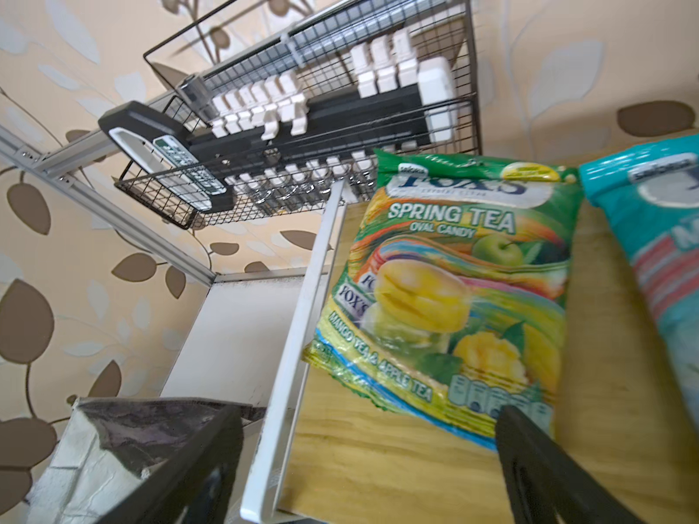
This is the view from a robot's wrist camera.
- What is the depth value of pixel (672, 154), in mm? Answer in a sentence.
- Pixel (672, 154) has a depth from the camera of 126 mm.
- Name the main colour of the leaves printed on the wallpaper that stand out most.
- Brown
- camera to the Spring Tea packet @ (452, 290) distance pls
Report lengths in mm. Answer in a sentence.
- The distance from the camera to the Spring Tea packet @ (452, 290) is 138 mm.
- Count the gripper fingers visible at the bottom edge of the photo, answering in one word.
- Two
- the depth at pixel (212, 60), in mm? Answer in a sentence.
- The distance between the lens and pixel (212, 60) is 381 mm.
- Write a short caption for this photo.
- Candy bags on a wooden shelf
